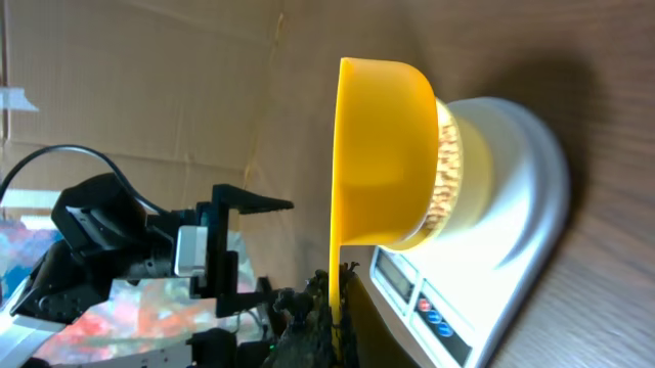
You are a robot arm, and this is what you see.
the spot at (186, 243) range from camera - 28.6 cm.
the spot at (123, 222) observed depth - 32.8 cm.
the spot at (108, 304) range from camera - 107.9 cm.
